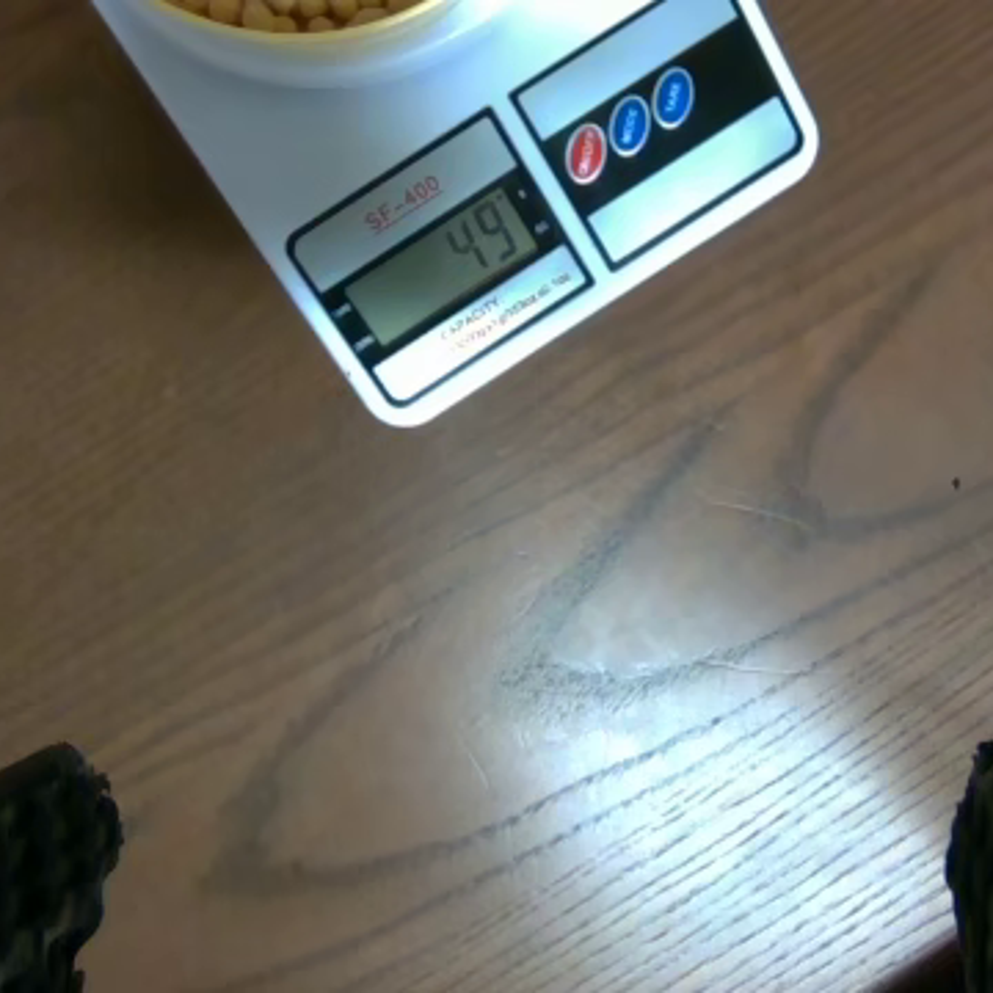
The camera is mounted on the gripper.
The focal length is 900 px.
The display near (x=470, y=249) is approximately 0.02 meters in width.
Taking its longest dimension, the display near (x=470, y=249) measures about 0.05 meters.
